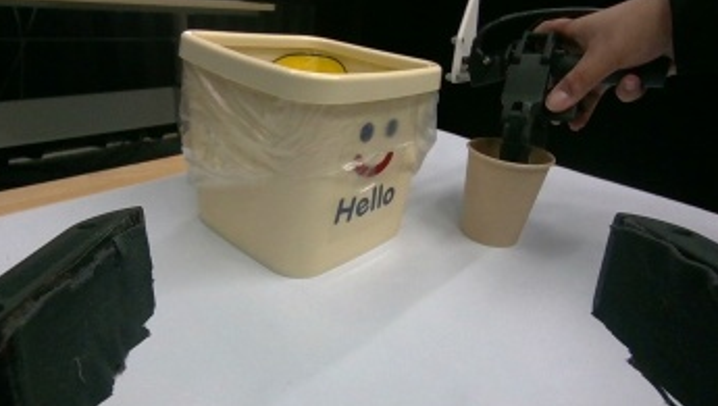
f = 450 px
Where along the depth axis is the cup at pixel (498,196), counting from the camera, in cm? 38.6
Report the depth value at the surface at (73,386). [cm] 6.1
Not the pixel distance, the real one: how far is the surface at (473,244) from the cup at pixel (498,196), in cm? 5.1
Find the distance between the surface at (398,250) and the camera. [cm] 38.3
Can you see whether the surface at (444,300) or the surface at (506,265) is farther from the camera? surface at (506,265)
